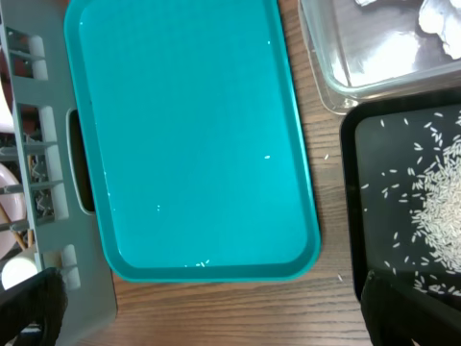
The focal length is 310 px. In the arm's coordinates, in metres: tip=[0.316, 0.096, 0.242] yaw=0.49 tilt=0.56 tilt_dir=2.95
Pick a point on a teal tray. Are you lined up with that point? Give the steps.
Teal tray: at (180, 66)
Spot straight below the gripper: (320, 187)
Error right in the image ≈ -0.166 m
Error up in the image ≈ 0.135 m
Image right, in the arm's axes = (cos(yaw), sin(yaw)) = (cos(0.49), sin(0.49)) = (0.882, 0.471)
Image up, in the arm's axes = (-sin(yaw), cos(yaw)) = (-0.471, 0.882)
Move = error right × image right + error up × image up = -0.166 × (0.882, 0.471) + 0.135 × (-0.471, 0.882) = (-0.210, 0.041) m
New position = tip + move = (0.316, 0.096) + (-0.210, 0.041) = (0.106, 0.137) m
Length of the move = √((-0.210)² + 0.041²) = 0.214 m
Lined up (within 0.02 m)? 0.214 ≥ 0.02, so no
